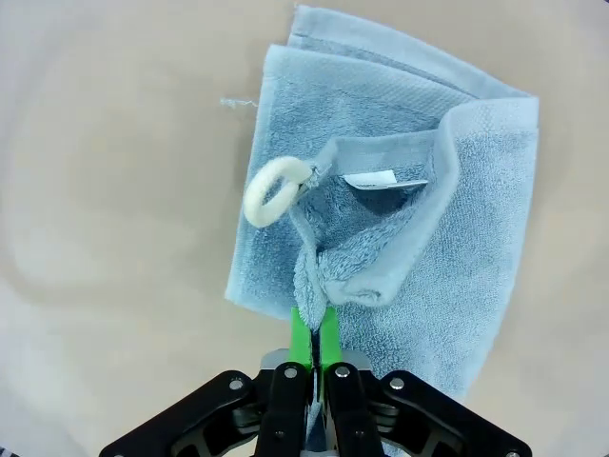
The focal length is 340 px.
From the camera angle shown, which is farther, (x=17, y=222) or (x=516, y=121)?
(x=17, y=222)

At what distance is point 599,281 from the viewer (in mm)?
219

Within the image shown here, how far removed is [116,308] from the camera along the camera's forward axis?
22.4cm

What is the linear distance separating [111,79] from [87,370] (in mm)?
239

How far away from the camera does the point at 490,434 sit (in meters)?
0.073

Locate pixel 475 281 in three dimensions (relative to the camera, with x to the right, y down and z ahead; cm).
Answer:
(10.1, 2.7, 18.8)

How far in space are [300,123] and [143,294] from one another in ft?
0.511

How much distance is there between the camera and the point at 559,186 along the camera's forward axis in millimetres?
194

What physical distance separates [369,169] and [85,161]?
0.178 metres

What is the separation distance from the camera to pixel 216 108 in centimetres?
18.1

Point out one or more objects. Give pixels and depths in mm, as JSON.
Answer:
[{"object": "terry towel", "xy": [448, 190], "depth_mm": 159}]

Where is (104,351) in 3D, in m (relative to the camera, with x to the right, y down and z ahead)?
(-0.165, 0.094, 0.237)

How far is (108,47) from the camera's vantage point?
16.6 centimetres

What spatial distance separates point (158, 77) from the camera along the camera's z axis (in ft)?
0.572

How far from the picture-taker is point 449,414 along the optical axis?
0.084 m

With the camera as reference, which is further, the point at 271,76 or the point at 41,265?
the point at 41,265

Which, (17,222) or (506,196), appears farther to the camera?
(17,222)

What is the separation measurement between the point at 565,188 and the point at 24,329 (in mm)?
465
